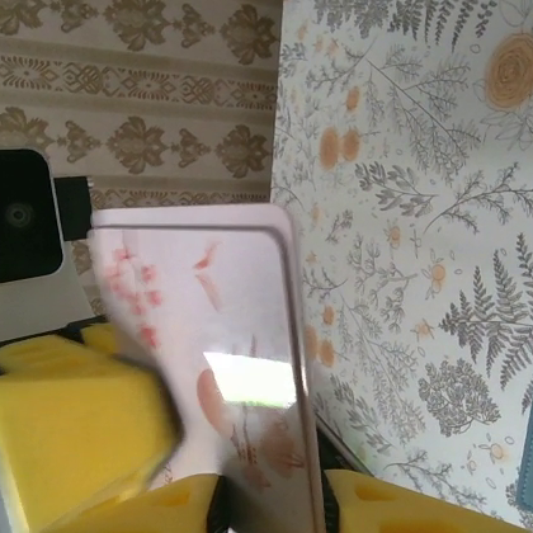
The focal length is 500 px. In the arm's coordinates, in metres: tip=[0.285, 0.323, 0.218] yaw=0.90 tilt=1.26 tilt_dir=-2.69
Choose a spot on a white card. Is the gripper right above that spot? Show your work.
White card: at (225, 330)
Spot straight below the gripper: right of the image
Offset right in the image ≈ 0.006 m, after correcting for the viewing angle (in raw pixels, the point is left of the landing spot)
Offset up in the image ≈ 0.031 m
Image right, in the arm's axes = (cos(yaw), sin(yaw)) = (cos(0.90), sin(0.90)) = (0.622, 0.783)
Image up, in the arm's axes = (-sin(yaw), cos(yaw)) = (-0.783, 0.622)
Move = offset right × image right + offset up × image up = 0.006 × (0.622, 0.783) + 0.031 × (-0.783, 0.622) = (-0.021, 0.024) m
Goal = tip + move = (0.285, 0.323) + (-0.021, 0.024) = (0.264, 0.347) m
Distance to move = √((-0.021)² + 0.024²) = 0.032 m
Lined up (within 0.02 m)? 0.032 ≥ 0.02, so no
